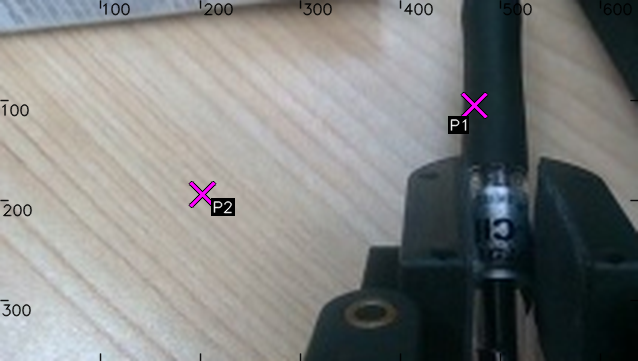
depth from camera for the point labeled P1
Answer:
4.1 in.
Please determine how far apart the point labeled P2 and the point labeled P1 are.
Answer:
2.2 in.
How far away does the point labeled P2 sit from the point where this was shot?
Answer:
5.0 in.
